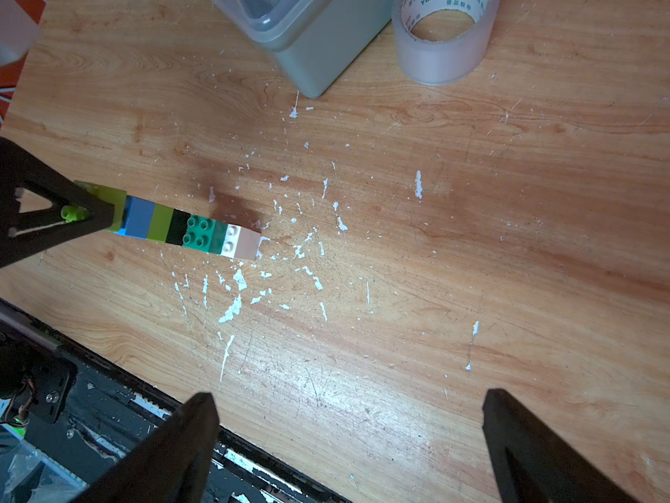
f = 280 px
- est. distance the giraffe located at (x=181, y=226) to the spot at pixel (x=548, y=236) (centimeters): 35
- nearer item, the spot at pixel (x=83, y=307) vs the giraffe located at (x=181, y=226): giraffe located at (x=181, y=226)
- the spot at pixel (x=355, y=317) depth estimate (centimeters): 29
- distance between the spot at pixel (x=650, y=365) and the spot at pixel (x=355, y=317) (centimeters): 24
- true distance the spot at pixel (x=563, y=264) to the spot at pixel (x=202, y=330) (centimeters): 38
